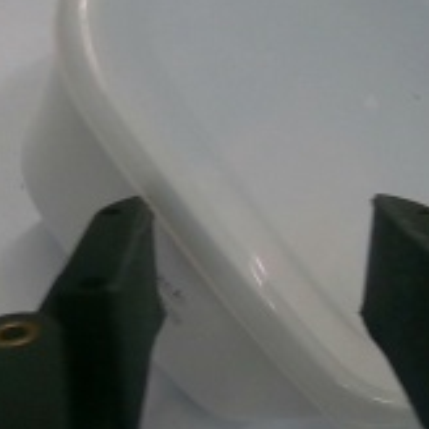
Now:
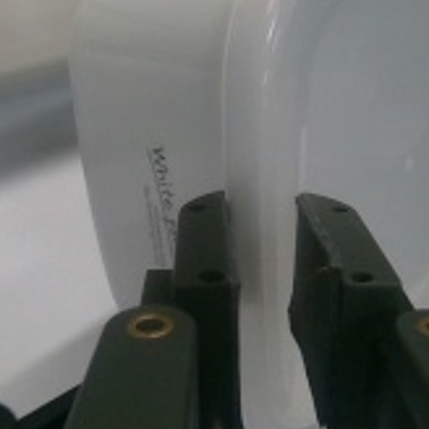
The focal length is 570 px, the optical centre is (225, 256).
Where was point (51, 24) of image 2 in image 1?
out of view
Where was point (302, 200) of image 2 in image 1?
moved
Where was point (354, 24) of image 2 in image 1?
out of view
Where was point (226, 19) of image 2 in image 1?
out of view
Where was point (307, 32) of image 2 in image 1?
out of view
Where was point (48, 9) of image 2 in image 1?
out of view
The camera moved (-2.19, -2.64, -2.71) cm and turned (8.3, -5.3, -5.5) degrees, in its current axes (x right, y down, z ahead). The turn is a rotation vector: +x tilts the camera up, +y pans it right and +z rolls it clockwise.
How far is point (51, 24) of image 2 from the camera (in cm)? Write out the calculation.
In image 1: out of view, so can't triangulate
Depth by eye ≈ 28.2 cm
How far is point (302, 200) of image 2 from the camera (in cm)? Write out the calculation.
In image 1: it moved, so can't triangulate
Depth by eye ≈ 11.7 cm
